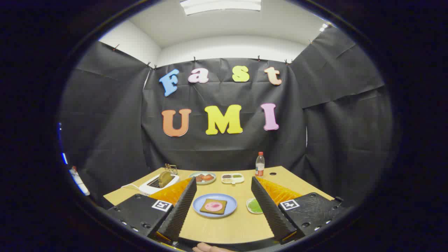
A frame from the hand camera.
Looking through the camera, the white divided tray seen at (232, 178) is about 72.3 cm away.
In this image, the depth of the point at (308, 98) is roughly 88.7 cm.
Seen from the camera, the red cap seen at (261, 153) lies at a depth of 71.0 cm.
Going straight from the round grey-rimmed dish seen at (202, 177) to the white divided tray seen at (232, 178) covers 20.8 cm.
Of the round grey-rimmed dish seen at (202, 177) and the bright green leafy greens seen at (255, 206), the one farther from the camera is the round grey-rimmed dish.
Along the camera's viewing axis, the round pale-blue plate seen at (232, 205) is 40.0 cm out.
The distance from the camera to the point at (259, 129) comes out to 106.4 cm.
The depth at the point at (202, 51) is 111.6 cm.
